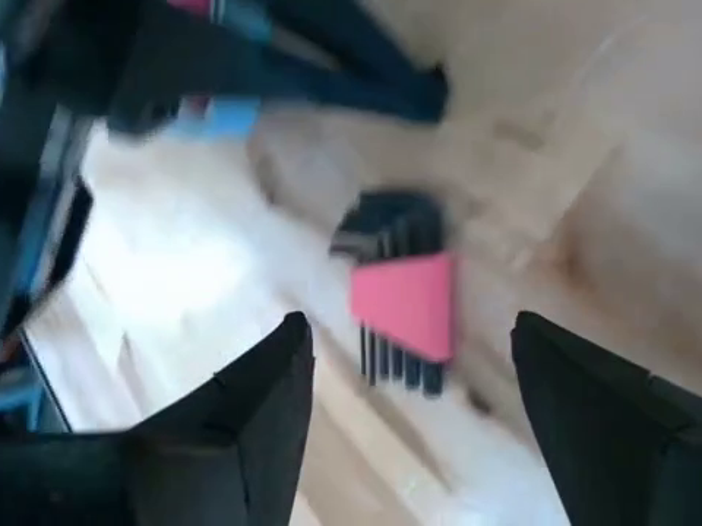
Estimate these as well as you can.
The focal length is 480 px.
<question>Distance of point (701, 403) from the lens? In metres, please.</question>
<answer>~0.066 m</answer>
<question>I need to know which is nearer the camera, point (68, 303) or point (701, 53).</question>
<answer>Point (701, 53)</answer>
<question>the depth at point (674, 65)? In metres, please.</question>
<answer>~0.093 m</answer>
<question>Say the depth of point (108, 284). In metres, please.</question>
<answer>~0.274 m</answer>
<question>Point (47, 342) — depth? In metres, please.</question>
<answer>~0.353 m</answer>
<question>What's the z-distance of point (654, 371) from the camera? In metres, please.</question>
<answer>~0.100 m</answer>
<question>Estimate the real-world distance between point (108, 284) and point (68, 303). In metres, please.</question>
<answer>~0.067 m</answer>
<question>What distance separates point (654, 371) from point (701, 403)? In metres, please.</question>
<answer>~0.037 m</answer>
